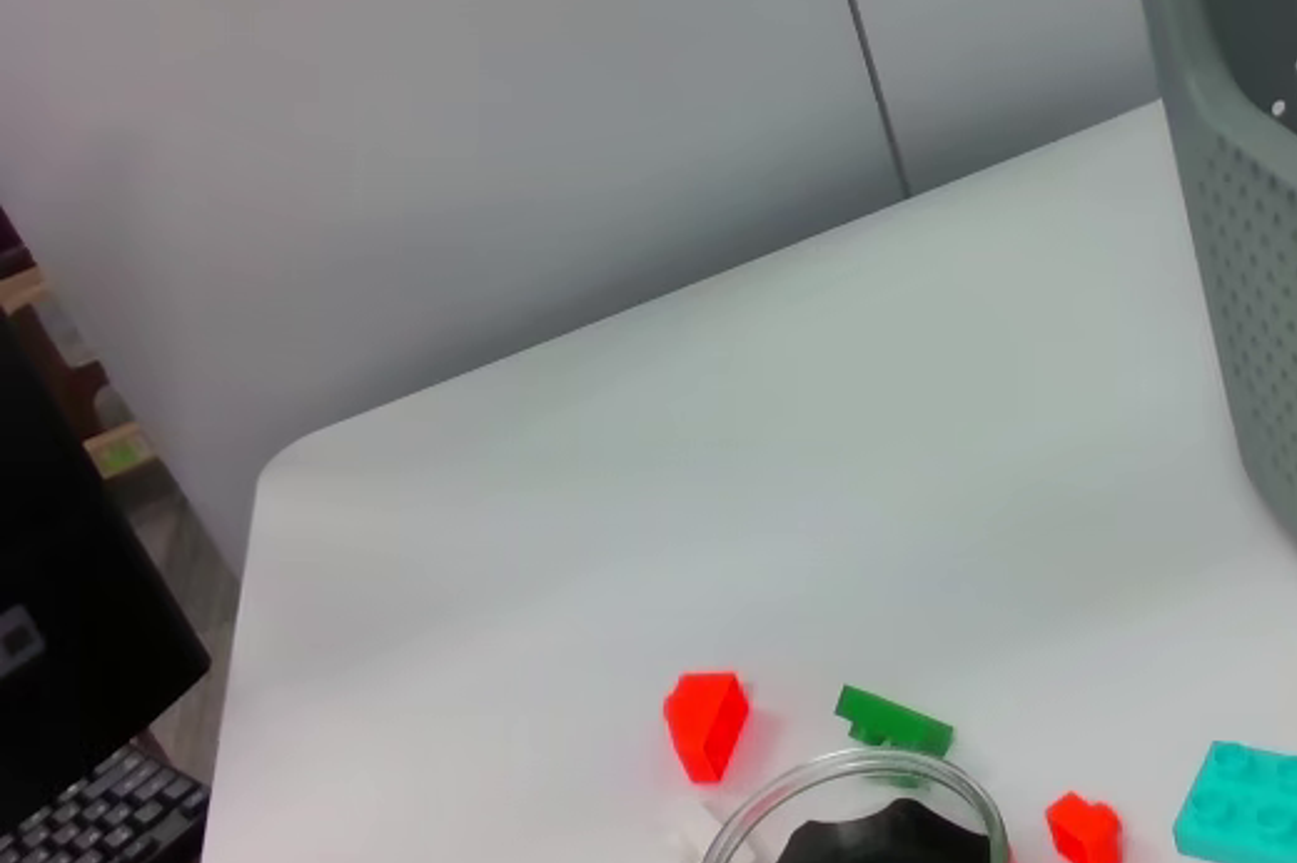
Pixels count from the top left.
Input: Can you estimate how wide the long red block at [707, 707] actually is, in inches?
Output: Somewhere near 0.9 in.
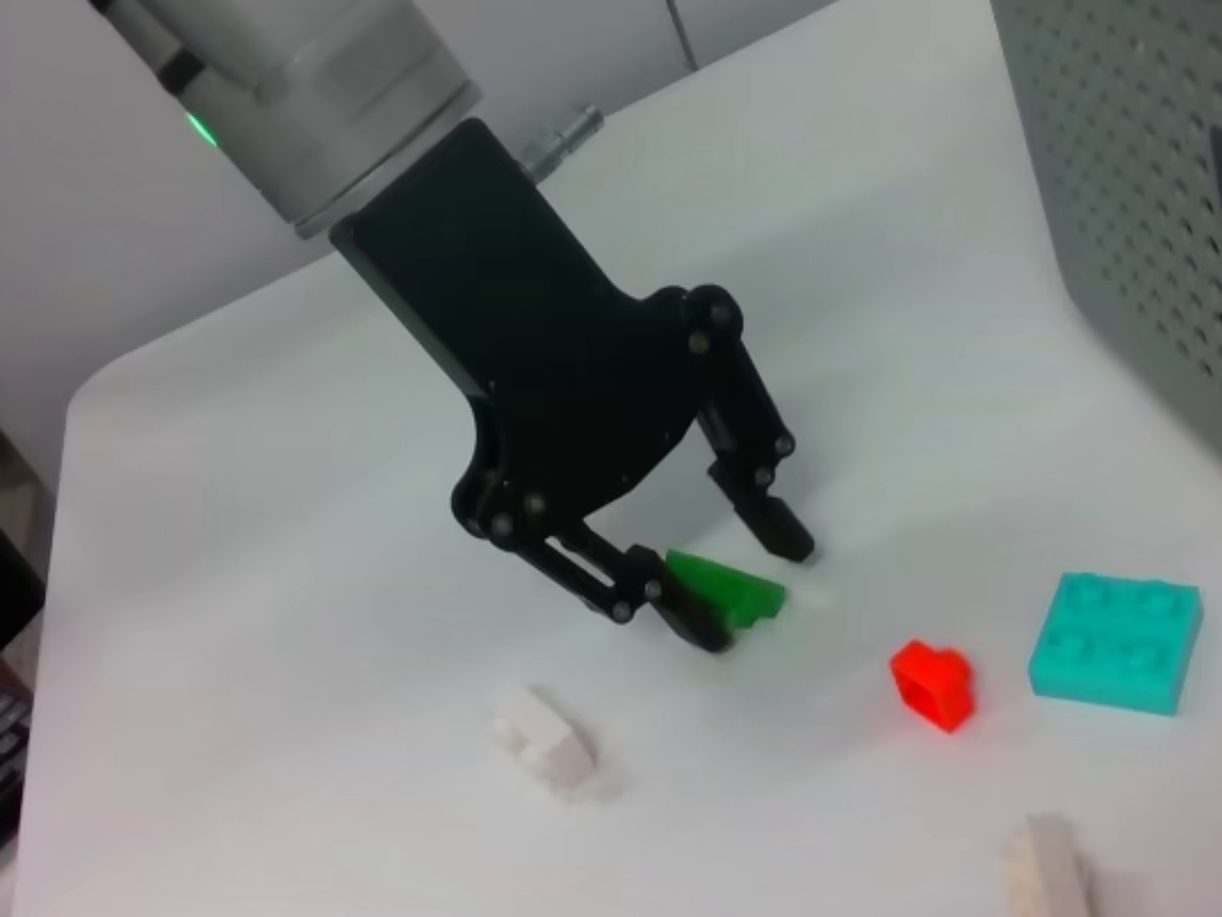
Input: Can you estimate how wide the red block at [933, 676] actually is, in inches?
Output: Somewhere near 0.8 in.
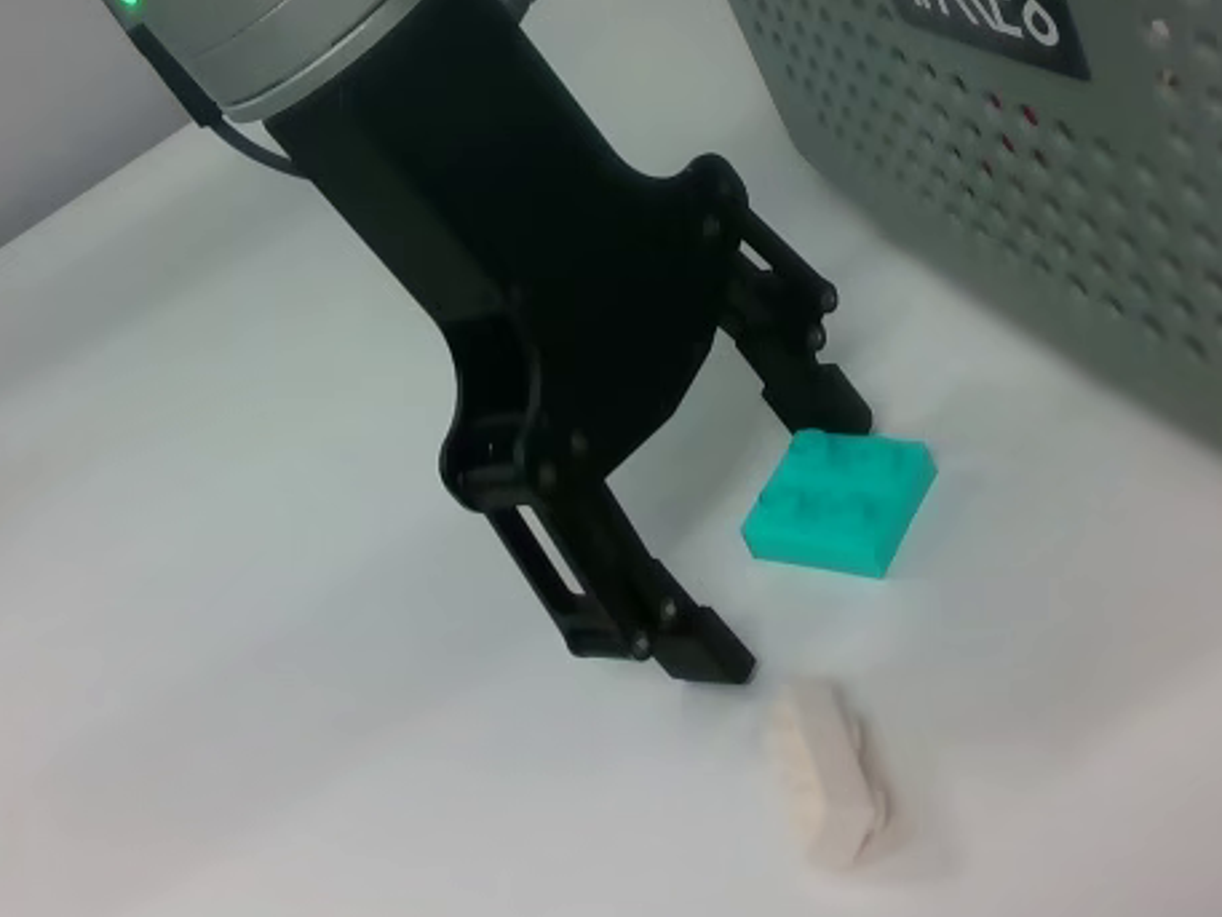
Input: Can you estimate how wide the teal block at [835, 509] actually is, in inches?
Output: Somewhere near 1.3 in.
